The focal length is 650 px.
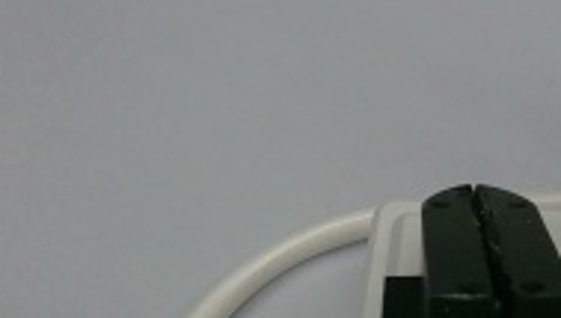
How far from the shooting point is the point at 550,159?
156mm

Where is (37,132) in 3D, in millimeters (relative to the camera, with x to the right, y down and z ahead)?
(-64, -7, 192)

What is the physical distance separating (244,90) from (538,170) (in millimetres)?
86

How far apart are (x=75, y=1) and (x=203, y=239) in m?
0.113

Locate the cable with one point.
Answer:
[235, 292]

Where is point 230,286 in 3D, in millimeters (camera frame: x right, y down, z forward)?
(-10, 27, 140)

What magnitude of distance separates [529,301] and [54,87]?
0.167 m

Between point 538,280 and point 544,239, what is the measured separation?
0.011 m

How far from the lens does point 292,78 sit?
19.2 centimetres

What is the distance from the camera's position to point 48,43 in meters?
0.219

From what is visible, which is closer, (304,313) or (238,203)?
(304,313)

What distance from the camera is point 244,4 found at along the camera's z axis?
219 millimetres

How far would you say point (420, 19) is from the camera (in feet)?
0.661

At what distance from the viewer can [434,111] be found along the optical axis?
0.570 feet

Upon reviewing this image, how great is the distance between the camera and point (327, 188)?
6.38 inches

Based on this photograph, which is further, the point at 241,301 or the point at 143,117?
the point at 143,117

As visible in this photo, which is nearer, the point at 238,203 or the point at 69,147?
the point at 238,203

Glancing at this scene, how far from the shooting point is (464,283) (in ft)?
0.245
